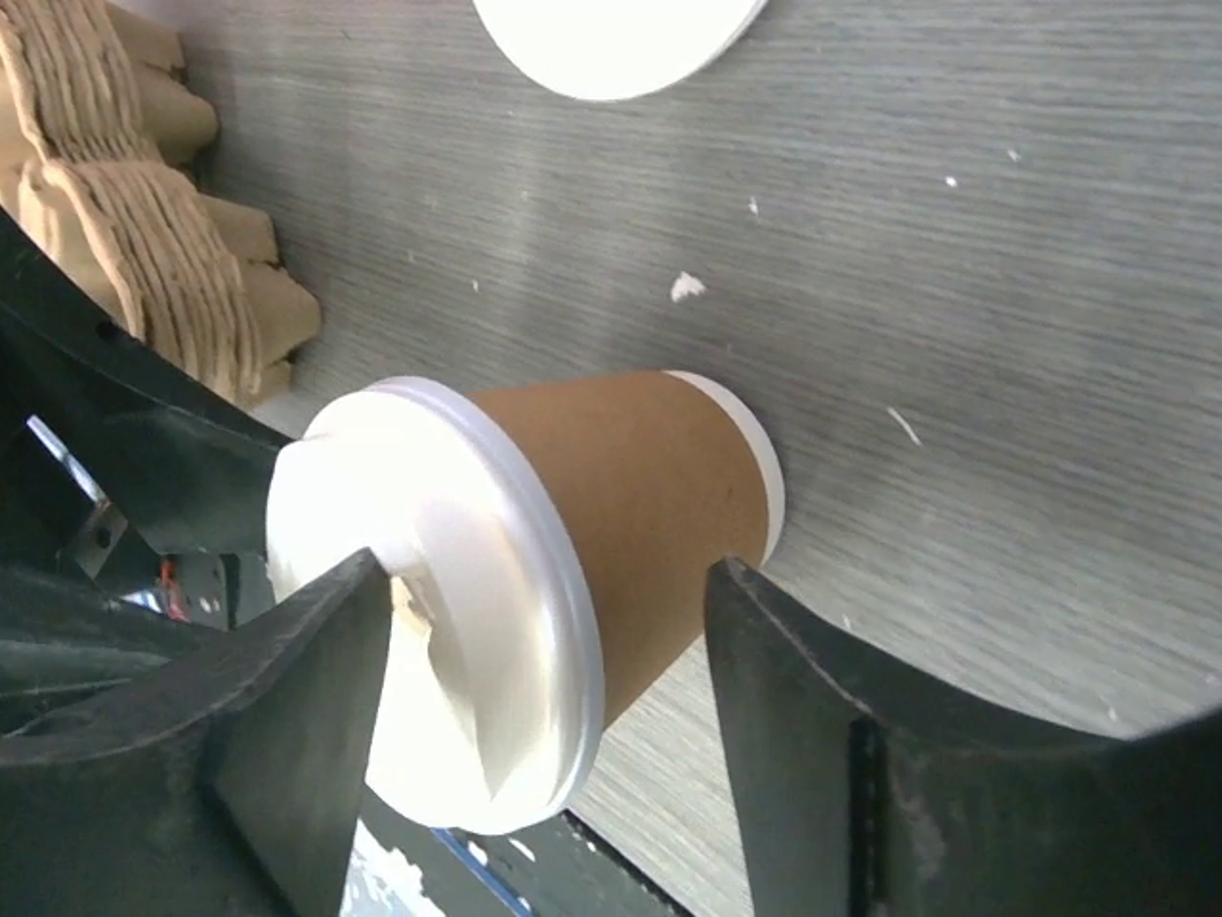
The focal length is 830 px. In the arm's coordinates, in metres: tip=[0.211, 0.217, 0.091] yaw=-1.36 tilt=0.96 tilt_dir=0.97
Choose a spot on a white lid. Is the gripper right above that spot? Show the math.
White lid: pixel (407, 478)
Where the gripper would land: (546, 568)
Error right in the image ≈ -0.009 m
Error up in the image ≈ 0.019 m
Image right, in the arm's axes = (cos(yaw), sin(yaw)) = (cos(-1.36), sin(-1.36)) = (0.209, -0.978)
Image up, in the arm's axes = (-sin(yaw), cos(yaw)) = (0.978, 0.209)
Move = error right · image right + error up · image up = -0.009 · (0.209, -0.978) + 0.019 · (0.978, 0.209) = (0.017, 0.013) m
Goal = tip + move = (0.211, 0.217) + (0.017, 0.013) = (0.228, 0.230) m
Length of the move = √(0.017² + 0.013²) = 0.021 m
Lined up (within 0.02 m)? 0.021 ≥ 0.02, so no
